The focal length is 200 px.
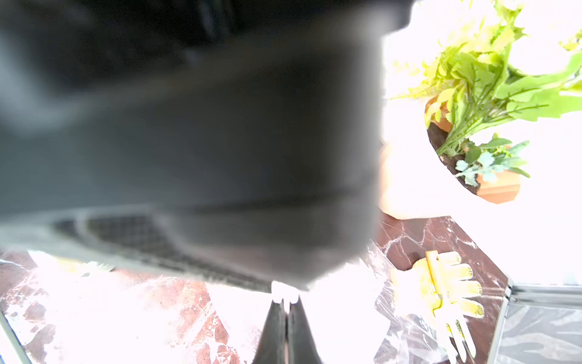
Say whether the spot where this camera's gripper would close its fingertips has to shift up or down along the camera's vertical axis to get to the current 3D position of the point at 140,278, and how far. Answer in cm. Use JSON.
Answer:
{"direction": "down", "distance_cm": 8.1}

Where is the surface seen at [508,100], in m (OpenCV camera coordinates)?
(0.297, -0.101, 0.270)

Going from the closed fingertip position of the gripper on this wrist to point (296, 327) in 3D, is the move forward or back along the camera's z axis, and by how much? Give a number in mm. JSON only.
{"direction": "back", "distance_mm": 24}

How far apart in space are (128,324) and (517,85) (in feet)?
1.84

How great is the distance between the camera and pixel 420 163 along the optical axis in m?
0.33

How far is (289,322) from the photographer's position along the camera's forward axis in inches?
2.95

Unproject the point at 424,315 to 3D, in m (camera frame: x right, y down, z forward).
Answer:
(0.269, 0.236, 0.391)

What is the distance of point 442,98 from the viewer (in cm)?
32.0

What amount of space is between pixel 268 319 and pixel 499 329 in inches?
25.57

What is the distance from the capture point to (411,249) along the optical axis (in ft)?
1.48

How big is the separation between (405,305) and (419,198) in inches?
7.64

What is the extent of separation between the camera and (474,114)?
0.30 meters

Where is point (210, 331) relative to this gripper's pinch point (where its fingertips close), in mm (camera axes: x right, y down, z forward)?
(-110, 155, 207)

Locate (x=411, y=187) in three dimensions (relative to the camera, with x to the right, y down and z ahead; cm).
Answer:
(22.3, 0.8, 35.8)

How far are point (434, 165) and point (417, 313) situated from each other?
27.2 centimetres

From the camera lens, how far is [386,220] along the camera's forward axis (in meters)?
0.46

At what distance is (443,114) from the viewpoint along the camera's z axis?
0.35 m

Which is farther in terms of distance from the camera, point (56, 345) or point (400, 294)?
point (400, 294)

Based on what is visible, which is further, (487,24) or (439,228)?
(439,228)

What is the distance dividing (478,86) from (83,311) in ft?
1.99

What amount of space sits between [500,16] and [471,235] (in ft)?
1.52

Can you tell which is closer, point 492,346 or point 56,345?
point 56,345

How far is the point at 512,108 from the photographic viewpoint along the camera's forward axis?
273 mm

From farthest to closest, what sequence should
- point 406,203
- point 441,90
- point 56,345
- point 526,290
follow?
point 526,290 → point 406,203 → point 441,90 → point 56,345

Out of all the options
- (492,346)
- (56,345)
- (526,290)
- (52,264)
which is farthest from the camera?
(526,290)

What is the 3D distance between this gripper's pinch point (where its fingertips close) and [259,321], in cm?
27.6

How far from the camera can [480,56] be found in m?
0.24
